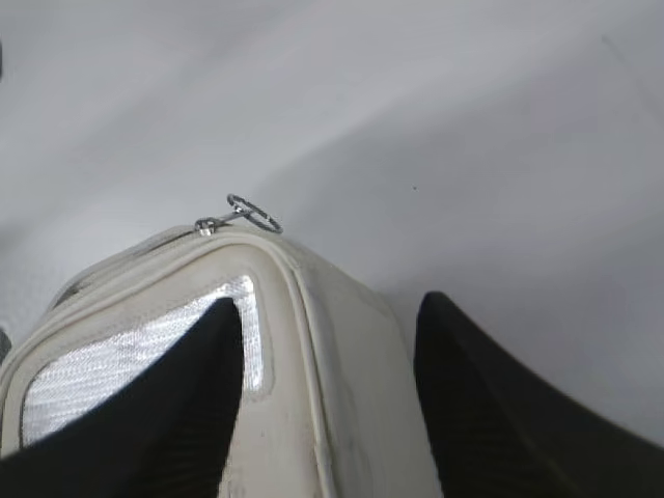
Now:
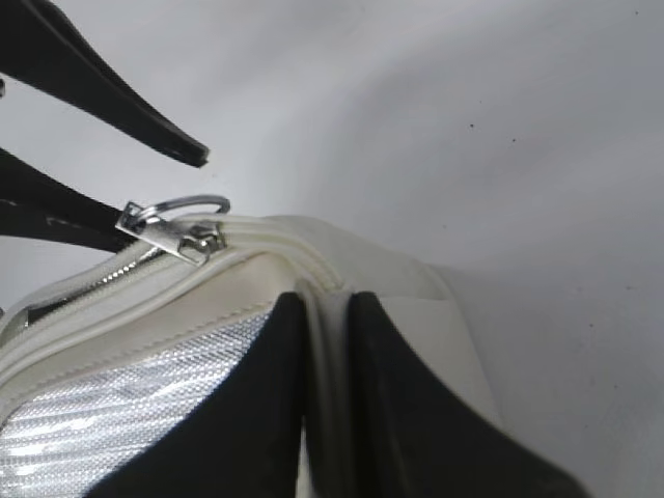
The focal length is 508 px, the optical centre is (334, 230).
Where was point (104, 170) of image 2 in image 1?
[122, 212]
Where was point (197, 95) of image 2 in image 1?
[206, 158]
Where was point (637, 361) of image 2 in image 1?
[510, 349]
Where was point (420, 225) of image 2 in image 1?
[368, 256]
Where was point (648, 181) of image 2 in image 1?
[518, 228]
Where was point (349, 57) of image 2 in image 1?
[323, 136]
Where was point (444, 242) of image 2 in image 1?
[385, 268]
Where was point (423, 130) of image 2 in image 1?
[374, 189]
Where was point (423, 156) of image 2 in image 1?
[373, 207]
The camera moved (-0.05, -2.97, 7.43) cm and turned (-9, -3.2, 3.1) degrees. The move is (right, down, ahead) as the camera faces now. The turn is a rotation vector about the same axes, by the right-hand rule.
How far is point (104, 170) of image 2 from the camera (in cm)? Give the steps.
In image 1: (122, 212)
Lens distortion: small
Without the rotation = (122, 212) rotated by (9, 3.2, -3.1) degrees = (149, 143)
Parallax in x = 149 − 104 = 45 px
Pixels from centre = 149 − 334 = -185 px
Depth = (focal length × move right − pixels from centre × move ahead) / parallax = (508 × (-0.05) − (-185) × 7.43) / 45 = (-25.4 − (-1374.55)) / 45 = 1349.15 / 45 = 30.0 cm
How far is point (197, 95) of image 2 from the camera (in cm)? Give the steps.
In image 1: (206, 158)
Lens distortion: small
Without the rotation = (206, 158) rotated by (9, 3.2, -3.1) degrees = (226, 82)
Parallax in x = 226 − 197 = 29 px
Pixels from centre = 226 − 334 = -108 px
Depth = (focal length × move right − pixels from centre × move ahead) / parallax = (508 × (-0.05) − (-108) × 7.43) / 29 = (-25.4 − (-802.44)) / 29 = 777.04 / 29 = 26.8 cm
